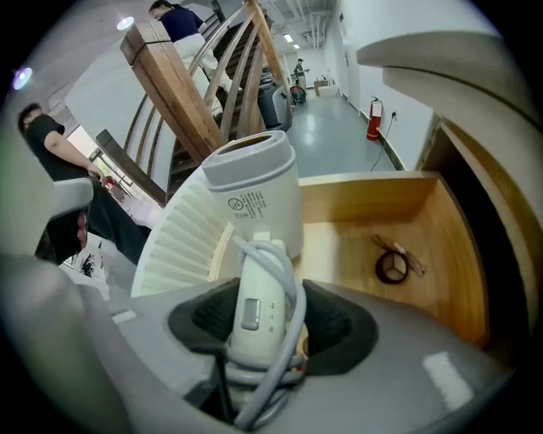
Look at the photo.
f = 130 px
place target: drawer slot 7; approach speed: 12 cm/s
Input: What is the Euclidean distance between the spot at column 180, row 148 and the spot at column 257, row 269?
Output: 2099 mm.
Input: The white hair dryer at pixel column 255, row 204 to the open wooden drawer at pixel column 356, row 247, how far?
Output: 194 mm.
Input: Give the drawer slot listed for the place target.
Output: The place target is drawer slot 7.
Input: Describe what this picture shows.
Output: A wide-angle view shows a white hair dryer with its grey cord held over an open wooden drawer, with a staircase, people and a long hallway behind it.
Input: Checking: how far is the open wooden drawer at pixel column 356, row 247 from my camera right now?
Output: 189 mm.
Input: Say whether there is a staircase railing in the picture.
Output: Yes, there is a staircase railing.
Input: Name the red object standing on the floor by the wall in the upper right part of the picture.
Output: It is a fire extinguisher.
